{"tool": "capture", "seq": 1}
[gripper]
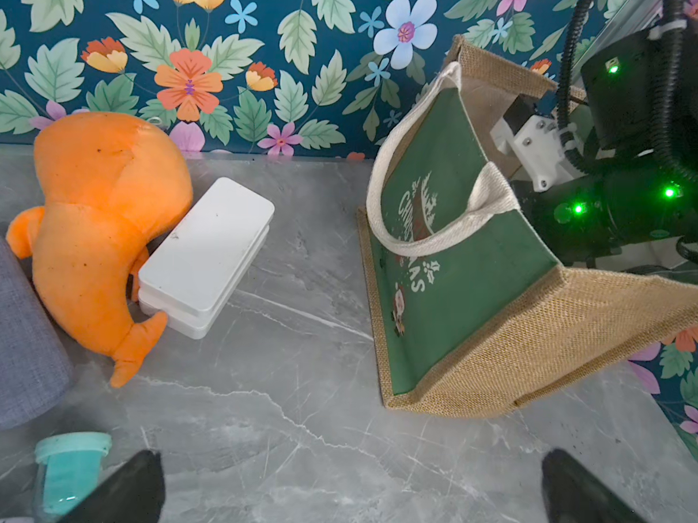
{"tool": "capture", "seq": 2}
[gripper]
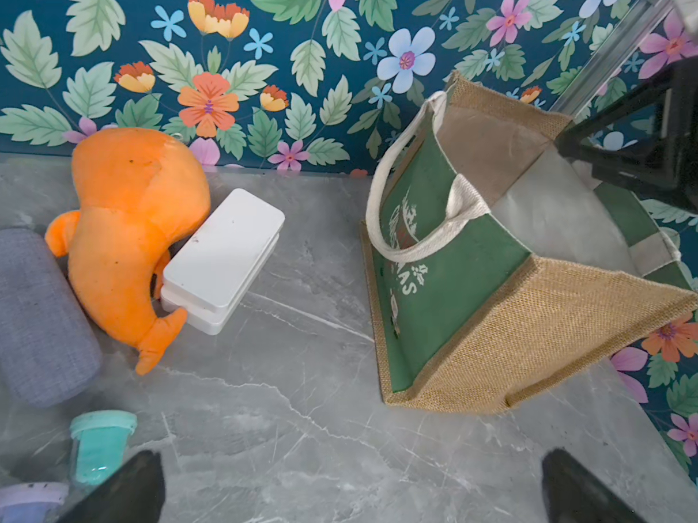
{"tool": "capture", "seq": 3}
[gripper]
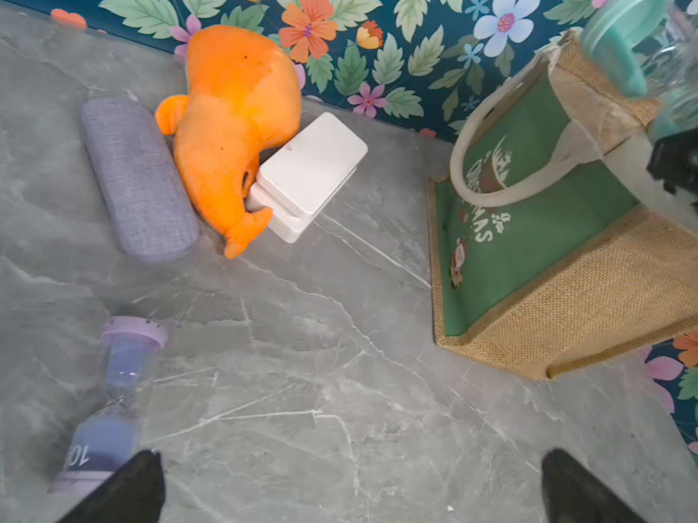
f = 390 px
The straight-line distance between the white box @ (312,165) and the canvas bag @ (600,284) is 28.3 centimeters.
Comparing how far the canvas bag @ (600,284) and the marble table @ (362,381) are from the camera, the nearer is the canvas bag.
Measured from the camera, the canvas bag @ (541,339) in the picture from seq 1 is 29.5 centimeters away.
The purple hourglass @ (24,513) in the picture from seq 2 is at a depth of 25.9 centimeters.
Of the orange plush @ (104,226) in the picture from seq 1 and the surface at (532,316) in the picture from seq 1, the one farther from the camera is the orange plush @ (104,226) in the picture from seq 1.
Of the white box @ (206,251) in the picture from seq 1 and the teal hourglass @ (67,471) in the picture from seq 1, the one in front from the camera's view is the teal hourglass.
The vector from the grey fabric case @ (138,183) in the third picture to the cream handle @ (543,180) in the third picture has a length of 33.5 centimeters.
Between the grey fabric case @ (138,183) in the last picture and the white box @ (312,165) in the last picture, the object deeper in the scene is the white box.
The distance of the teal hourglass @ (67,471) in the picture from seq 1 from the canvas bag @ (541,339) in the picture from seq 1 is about 34.2 centimeters.
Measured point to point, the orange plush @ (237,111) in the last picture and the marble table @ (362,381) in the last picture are 26.6 centimeters apart.
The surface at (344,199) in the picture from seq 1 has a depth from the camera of 52.9 centimeters.
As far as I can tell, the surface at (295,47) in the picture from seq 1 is 43.1 centimeters from the camera.
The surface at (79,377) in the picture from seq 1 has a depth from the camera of 31.6 centimeters.
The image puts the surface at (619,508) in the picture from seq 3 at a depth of 7.3 centimeters.
